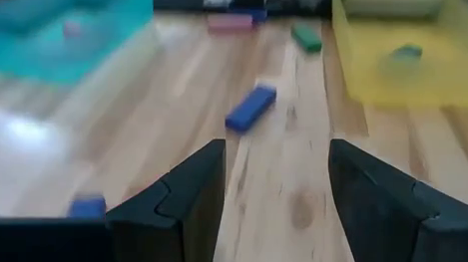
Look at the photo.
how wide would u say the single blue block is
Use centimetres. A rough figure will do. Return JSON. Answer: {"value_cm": 3}
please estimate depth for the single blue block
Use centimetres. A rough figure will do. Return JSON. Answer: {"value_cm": 35}
